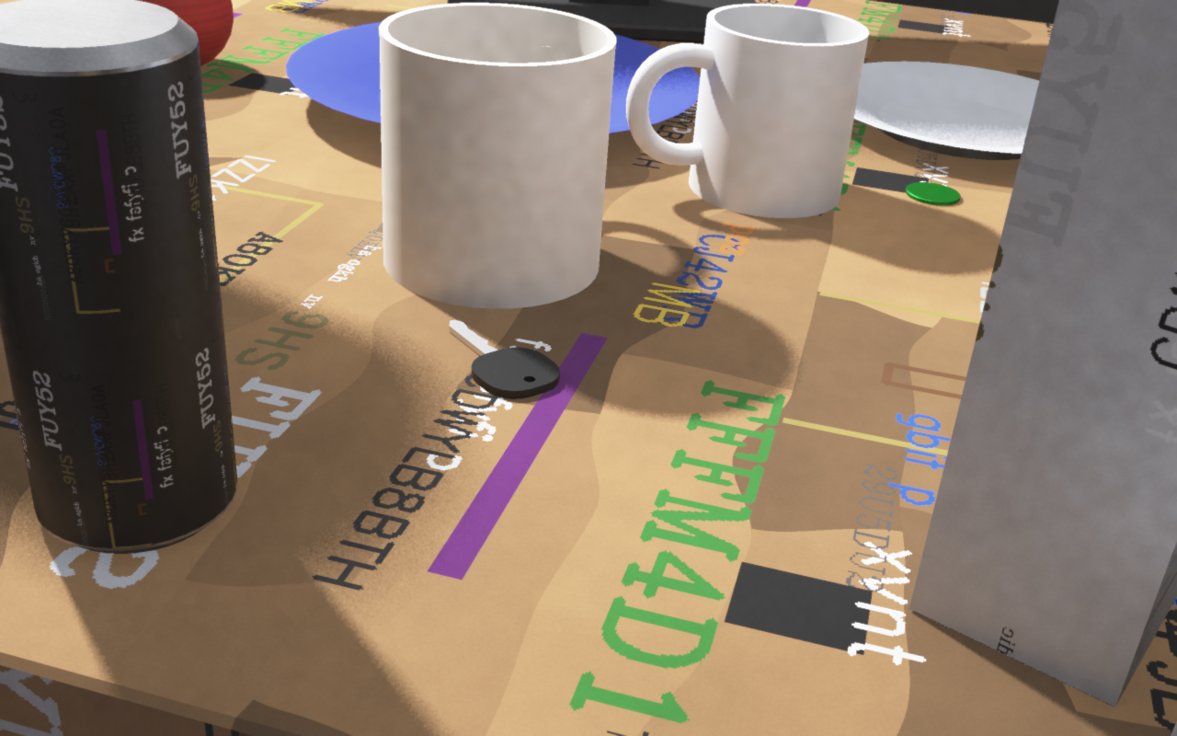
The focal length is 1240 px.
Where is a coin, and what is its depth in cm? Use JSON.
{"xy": [932, 193], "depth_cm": 59.7}
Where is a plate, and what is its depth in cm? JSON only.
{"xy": [948, 108], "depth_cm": 71.5}
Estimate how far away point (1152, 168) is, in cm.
25.1
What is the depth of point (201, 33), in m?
0.666
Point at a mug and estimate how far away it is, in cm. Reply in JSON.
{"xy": [494, 152], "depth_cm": 43.5}
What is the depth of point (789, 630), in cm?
31.9
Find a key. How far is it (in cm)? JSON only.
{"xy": [508, 367], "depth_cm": 42.1}
